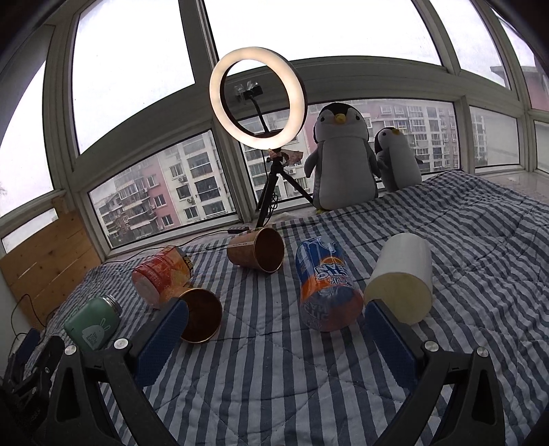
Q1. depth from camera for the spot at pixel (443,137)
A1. The spot at pixel (443,137) sits about 54.0 cm away.

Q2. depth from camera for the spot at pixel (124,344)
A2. The spot at pixel (124,344) sits about 6.0 cm away.

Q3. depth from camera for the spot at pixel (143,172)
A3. The spot at pixel (143,172) sits about 60.8 cm away.

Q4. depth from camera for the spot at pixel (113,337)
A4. The spot at pixel (113,337) sits about 25.7 cm away.

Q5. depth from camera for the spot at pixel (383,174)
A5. The spot at pixel (383,174) sits about 51.4 cm away.

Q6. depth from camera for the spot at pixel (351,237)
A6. The spot at pixel (351,237) sits about 37.4 cm away.

